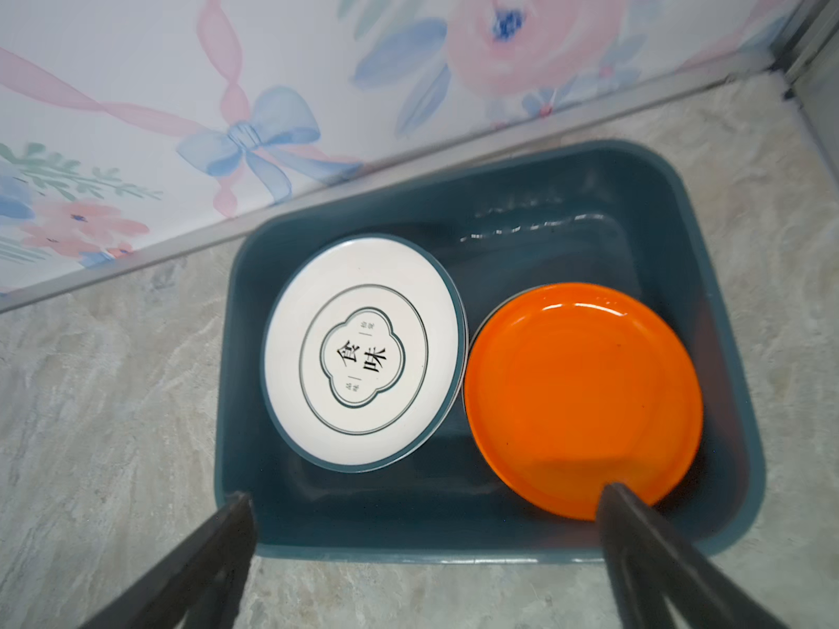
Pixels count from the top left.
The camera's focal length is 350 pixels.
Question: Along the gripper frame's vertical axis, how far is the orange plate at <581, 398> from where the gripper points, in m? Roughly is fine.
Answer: down: 0.08 meters

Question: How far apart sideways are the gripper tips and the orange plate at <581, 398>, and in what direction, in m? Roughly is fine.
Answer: right: 0.11 meters

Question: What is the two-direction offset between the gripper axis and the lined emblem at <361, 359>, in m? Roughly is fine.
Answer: left: 0.06 meters, down: 0.08 meters

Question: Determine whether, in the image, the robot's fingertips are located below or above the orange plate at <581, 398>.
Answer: below

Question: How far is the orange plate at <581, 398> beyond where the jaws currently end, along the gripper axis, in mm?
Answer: 143 millimeters

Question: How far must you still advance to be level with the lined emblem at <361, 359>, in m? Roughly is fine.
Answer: 0.19 meters

